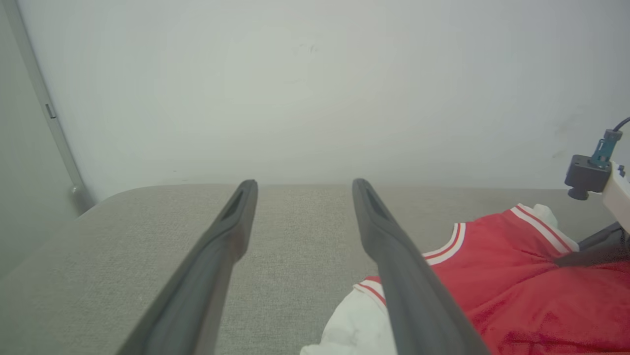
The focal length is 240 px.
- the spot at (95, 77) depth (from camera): 541 millimetres
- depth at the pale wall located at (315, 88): 577 millimetres
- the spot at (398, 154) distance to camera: 659 millimetres
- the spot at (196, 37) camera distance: 519 millimetres
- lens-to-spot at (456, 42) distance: 549 millimetres
